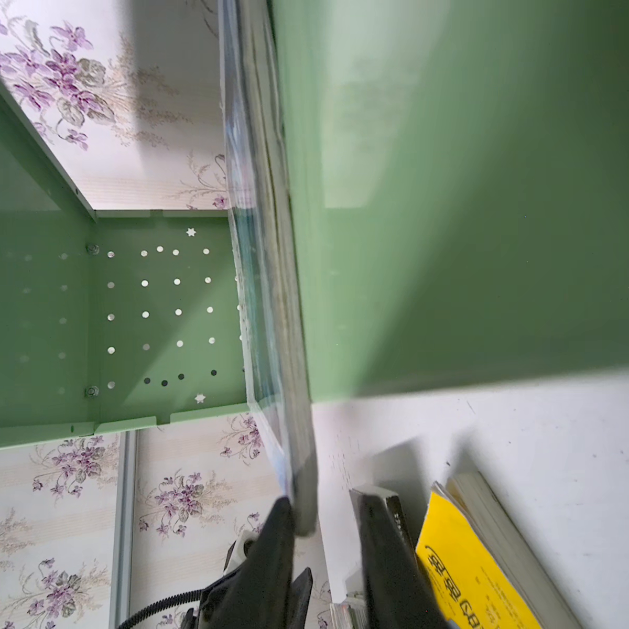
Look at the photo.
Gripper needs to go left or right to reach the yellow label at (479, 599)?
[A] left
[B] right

[B] right

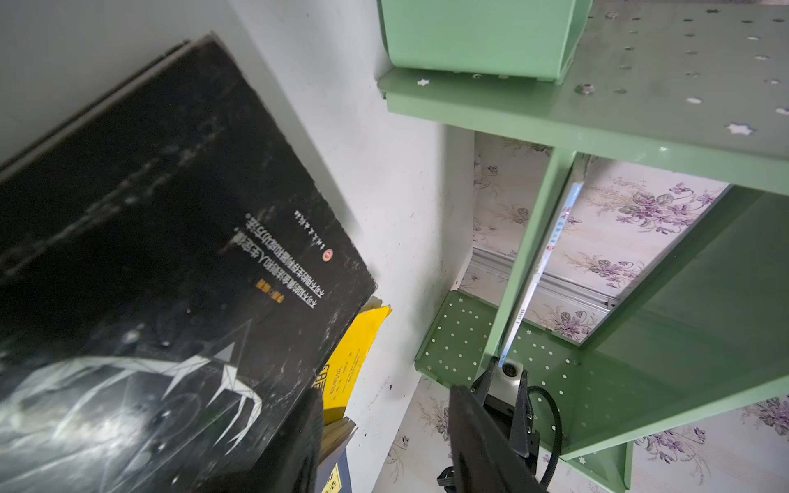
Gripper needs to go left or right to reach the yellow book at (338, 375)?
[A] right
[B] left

[B] left

